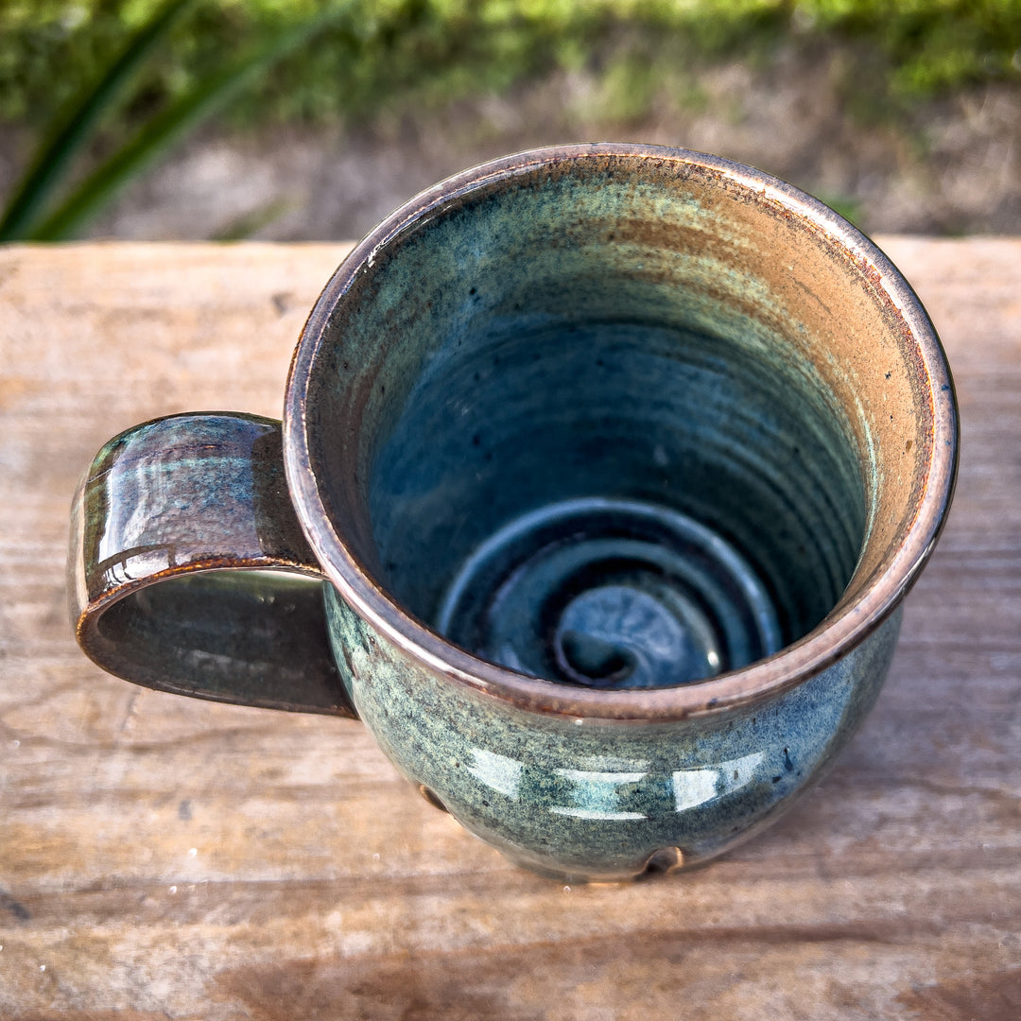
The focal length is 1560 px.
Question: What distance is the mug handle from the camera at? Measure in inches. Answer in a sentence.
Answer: I'd estimate 8.4 inches.

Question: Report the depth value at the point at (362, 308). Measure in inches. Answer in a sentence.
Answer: The depth is 8.9 inches.

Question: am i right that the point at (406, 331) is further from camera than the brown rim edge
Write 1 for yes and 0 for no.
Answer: 1

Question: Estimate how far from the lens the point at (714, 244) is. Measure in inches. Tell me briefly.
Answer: 9.5 inches, roughly.

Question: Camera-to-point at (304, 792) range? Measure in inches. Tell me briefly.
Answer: 10.7 inches, roughly.

